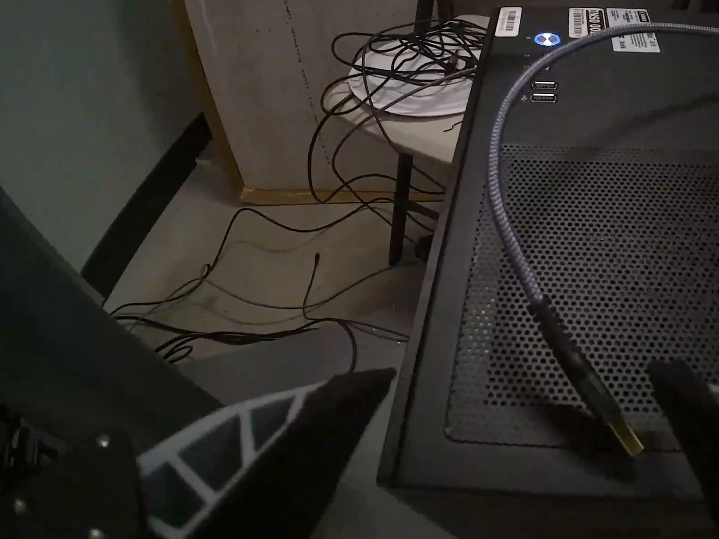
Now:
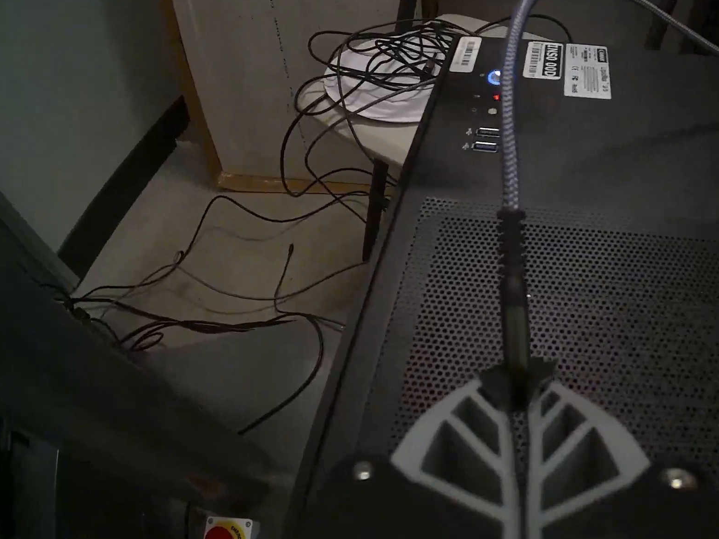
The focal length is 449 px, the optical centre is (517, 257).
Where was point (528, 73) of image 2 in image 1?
[574, 34]
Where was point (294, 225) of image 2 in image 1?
[320, 234]
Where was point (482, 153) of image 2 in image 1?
[541, 103]
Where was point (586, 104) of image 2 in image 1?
[636, 58]
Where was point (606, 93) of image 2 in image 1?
[654, 48]
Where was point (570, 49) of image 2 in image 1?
[611, 12]
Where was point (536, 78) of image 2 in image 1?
[582, 37]
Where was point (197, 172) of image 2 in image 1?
[219, 189]
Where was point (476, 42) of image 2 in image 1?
[517, 11]
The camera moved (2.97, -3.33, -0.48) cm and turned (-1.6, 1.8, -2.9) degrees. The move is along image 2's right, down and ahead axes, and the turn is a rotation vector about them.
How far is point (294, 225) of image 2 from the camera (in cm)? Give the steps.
In image 1: (320, 234)
Lens distortion: small
Corrected for the turn = (320, 234) rotated by (1.6, -1.8, 2.9) degrees = (304, 211)
Shift in y = 211 - 225 = -14 px
Pixels from centre = 211 - 257 = -46 px
Depth = (focal length * move down - pixels from centre * move ahead) / shift = (449 * (-3.33) - (-46) * (-0.48)) / (-14) = (-1495.17 - 22.08) / (-14) = -1517.25 / (-14) = 108.4 cm
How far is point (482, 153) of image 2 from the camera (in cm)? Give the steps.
In image 1: (541, 103)
Lens distortion: small
Corrected for the turn = (541, 103) rotated by (1.6, -1.8, 2.9) degrees = (535, 90)
Shift in y = 90 - 153 = -63 px
Pixels from centre = 90 - 257 = -167 px
Depth = (focal length * move down - pixels from centre * move ahead) / shift = (449 * (-3.33) - (-167) * (-0.48)) / (-63) = (-1495.17 - 80.16) / (-63) = -1575.33 / (-63) = 25.0 cm
